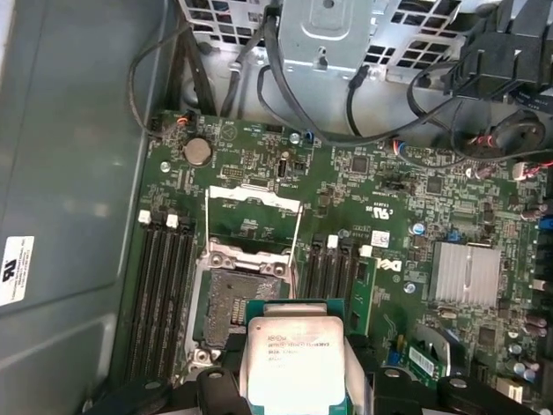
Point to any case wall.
(68, 173)
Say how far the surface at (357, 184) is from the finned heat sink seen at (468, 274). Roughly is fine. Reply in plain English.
The actual distance between the surface at (357, 184) and the finned heat sink seen at (468, 274) is close to 10 centimeters.
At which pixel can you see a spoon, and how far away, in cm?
I don't see any spoon in this image.
